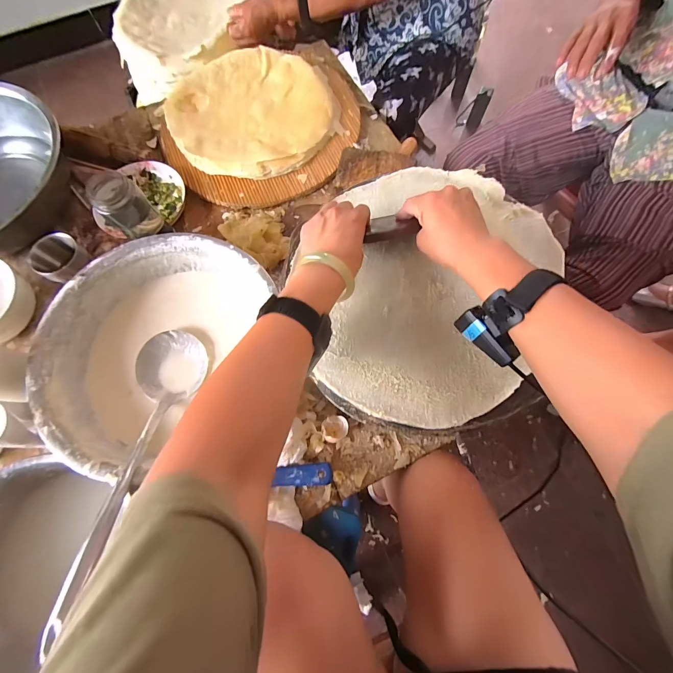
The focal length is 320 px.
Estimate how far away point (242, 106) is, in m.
0.672
